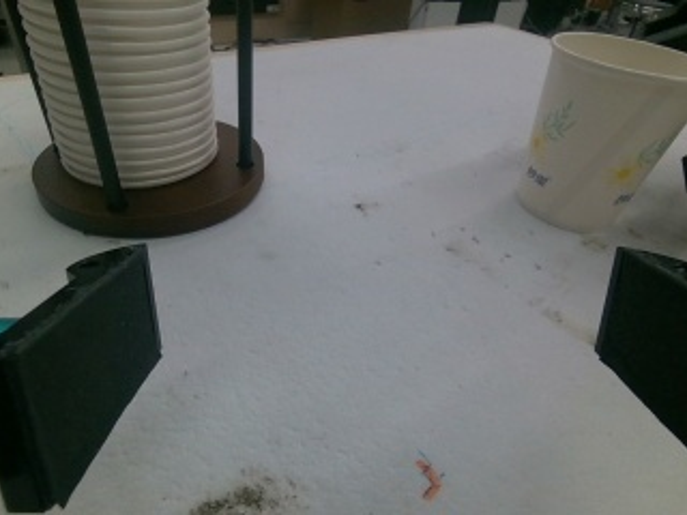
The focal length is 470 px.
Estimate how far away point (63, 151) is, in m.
0.205
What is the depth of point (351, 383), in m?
0.151
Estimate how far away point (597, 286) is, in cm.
20.4
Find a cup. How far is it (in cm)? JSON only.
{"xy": [627, 89], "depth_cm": 18.8}
